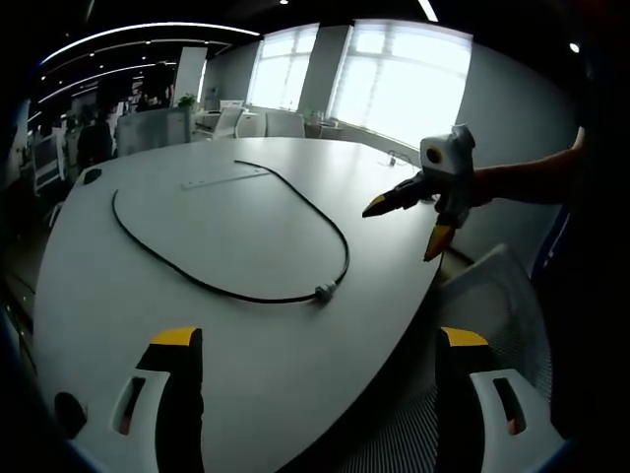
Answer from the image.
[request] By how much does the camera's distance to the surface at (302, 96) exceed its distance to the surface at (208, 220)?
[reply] 2.589 m
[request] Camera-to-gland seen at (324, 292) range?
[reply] 0.290 m
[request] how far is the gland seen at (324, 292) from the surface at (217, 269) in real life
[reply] 0.166 m
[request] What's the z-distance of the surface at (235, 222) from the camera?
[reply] 0.399 m
